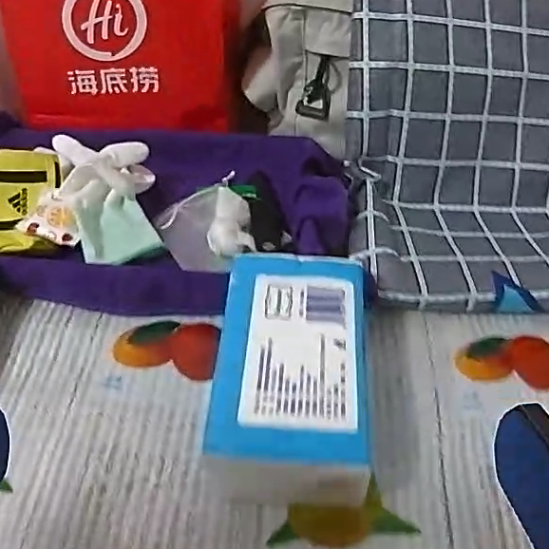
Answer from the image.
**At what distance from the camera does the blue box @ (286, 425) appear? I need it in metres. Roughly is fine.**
I'd estimate 0.30 m.

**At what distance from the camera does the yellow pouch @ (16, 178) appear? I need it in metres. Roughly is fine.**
I'd estimate 0.49 m.

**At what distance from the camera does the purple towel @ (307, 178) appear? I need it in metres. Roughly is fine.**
I'd estimate 0.50 m.

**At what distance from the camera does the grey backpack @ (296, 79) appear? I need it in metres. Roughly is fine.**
I'd estimate 0.57 m.

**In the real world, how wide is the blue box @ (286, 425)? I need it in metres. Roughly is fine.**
Looks like 0.09 m.

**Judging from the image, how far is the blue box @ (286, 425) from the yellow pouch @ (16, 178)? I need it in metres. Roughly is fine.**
roughly 0.34 m

